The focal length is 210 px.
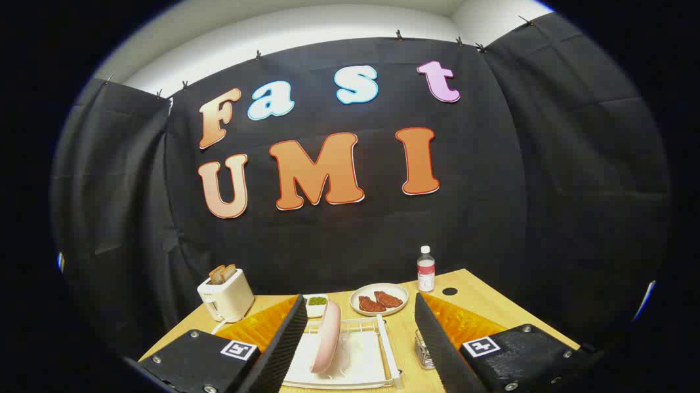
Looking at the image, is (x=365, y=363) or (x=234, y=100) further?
(x=234, y=100)

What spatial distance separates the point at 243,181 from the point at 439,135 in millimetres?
825

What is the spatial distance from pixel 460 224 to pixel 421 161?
33.2cm

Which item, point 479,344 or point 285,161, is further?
point 285,161

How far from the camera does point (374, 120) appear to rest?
789 mm

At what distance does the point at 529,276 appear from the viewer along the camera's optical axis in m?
0.65

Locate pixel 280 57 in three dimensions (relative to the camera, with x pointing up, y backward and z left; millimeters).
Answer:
(793, -798, 346)

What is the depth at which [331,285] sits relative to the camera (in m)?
0.80

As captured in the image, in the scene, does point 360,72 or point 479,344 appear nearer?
point 479,344

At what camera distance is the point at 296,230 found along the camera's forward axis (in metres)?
0.81

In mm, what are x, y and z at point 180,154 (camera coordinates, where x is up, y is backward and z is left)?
(260, -802, 847)

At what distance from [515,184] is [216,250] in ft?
4.59

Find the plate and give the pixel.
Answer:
(327, 336)

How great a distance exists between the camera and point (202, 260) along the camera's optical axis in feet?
2.73

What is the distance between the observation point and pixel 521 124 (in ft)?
2.14

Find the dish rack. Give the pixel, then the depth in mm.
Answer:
(352, 357), 357 mm

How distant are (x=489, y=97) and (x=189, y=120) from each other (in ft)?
4.81

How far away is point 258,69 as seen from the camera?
80.2 cm

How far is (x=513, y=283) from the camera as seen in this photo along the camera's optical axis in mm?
747
